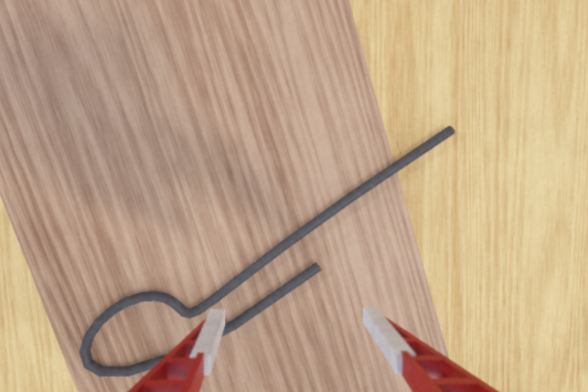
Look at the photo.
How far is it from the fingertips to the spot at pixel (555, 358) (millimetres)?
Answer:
237 mm.
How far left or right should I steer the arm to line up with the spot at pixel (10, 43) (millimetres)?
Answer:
Left by 184 mm.
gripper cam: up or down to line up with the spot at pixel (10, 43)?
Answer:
Up.
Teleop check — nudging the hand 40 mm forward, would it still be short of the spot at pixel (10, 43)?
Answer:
Yes.
